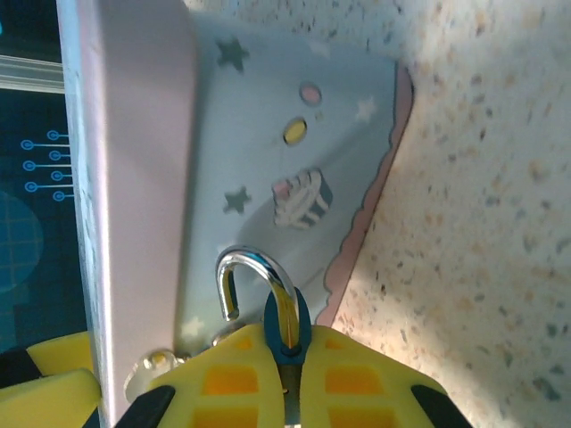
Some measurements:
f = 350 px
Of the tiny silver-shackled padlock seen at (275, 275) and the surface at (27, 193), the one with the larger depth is the surface at (27, 193).
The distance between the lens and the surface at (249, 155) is 7.5 cm.
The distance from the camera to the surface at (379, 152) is 9.3 cm.
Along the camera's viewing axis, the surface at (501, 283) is 7.7 cm out.
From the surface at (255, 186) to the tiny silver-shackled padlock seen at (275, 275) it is 2.1 cm.
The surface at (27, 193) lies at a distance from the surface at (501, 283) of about 71.4 cm.
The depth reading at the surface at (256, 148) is 7.5 cm.
